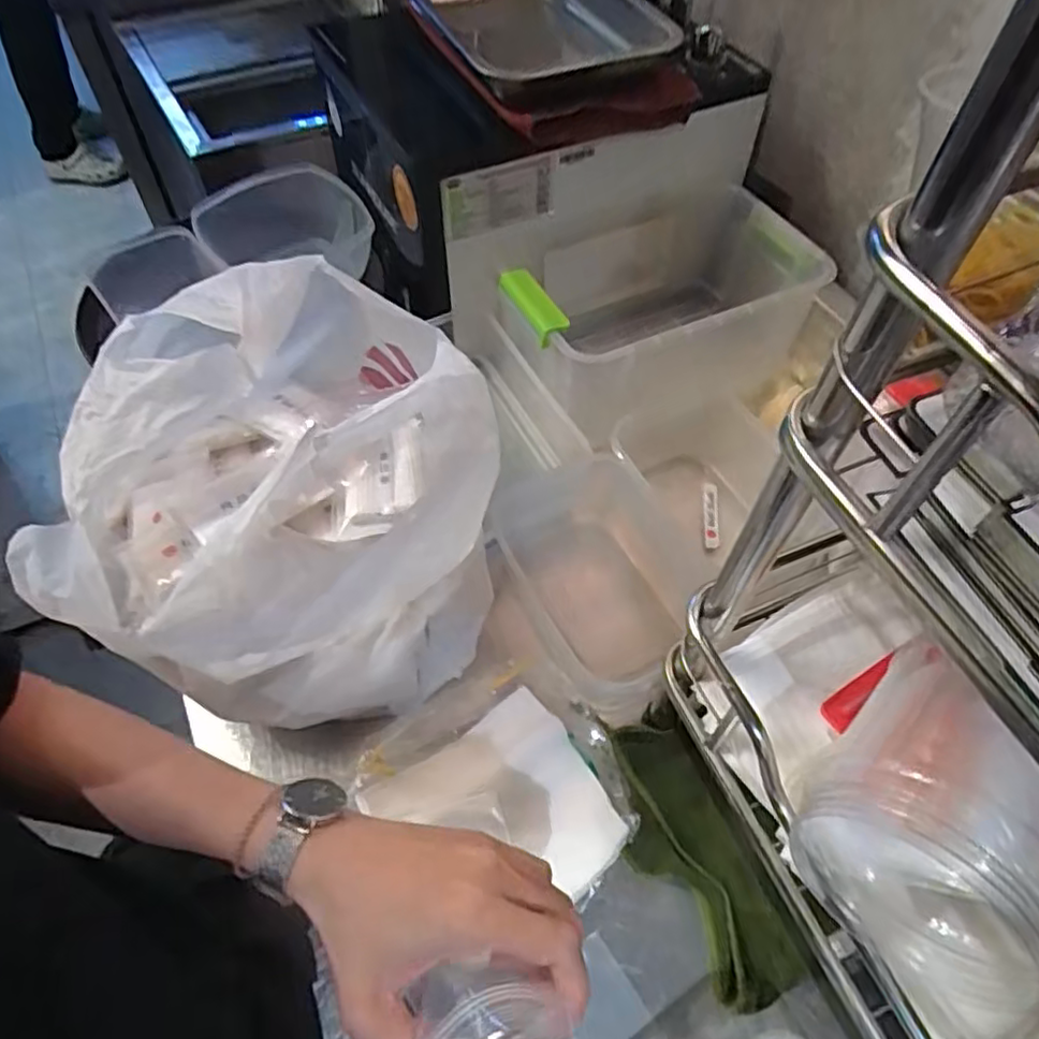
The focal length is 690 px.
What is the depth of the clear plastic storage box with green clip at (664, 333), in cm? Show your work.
Endpoints: (504, 378), (834, 261)
True span: about 38.5 cm
Span in pixels = sqrt((834 - 504)^2 + (378 - 261)^2) = 350 px
Depth = focal length * true span / span in pixels = 690 * 38.5 / 350 = 75.9 cm
